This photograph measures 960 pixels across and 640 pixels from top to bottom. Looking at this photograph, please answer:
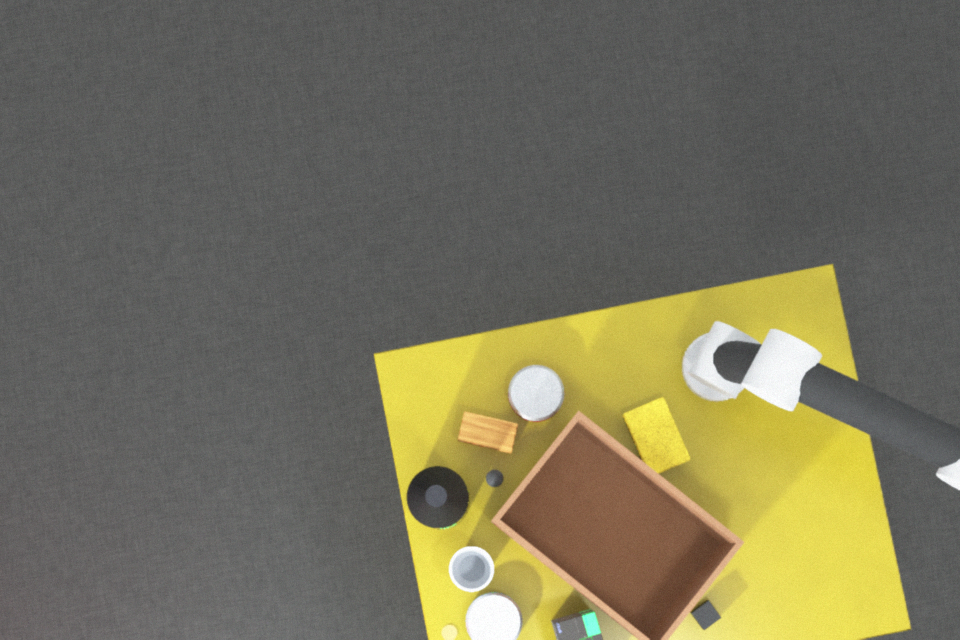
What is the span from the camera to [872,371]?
415.6 cm

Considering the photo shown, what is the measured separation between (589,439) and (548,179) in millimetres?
918

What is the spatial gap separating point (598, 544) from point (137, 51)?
4.783 ft

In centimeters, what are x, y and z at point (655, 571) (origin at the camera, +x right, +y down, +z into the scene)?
(26.6, 38.1, 337.4)

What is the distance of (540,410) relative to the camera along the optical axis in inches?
132.57

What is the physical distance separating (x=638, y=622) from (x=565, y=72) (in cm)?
125.9

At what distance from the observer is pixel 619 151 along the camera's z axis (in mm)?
4200

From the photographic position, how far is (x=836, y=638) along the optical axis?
336.5 centimetres

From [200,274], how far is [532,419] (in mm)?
1039

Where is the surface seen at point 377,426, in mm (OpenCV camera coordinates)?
(-191, 198, 4150)

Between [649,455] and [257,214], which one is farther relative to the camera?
[257,214]

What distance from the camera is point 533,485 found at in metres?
3.388

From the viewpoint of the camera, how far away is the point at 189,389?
13.645 feet

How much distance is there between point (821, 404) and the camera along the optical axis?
3044mm

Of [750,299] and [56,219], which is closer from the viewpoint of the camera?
[750,299]

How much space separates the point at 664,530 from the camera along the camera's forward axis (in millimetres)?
3380

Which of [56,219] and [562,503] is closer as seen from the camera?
[562,503]

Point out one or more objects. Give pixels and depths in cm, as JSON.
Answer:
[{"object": "can", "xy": [494, 618], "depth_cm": 333.6}]
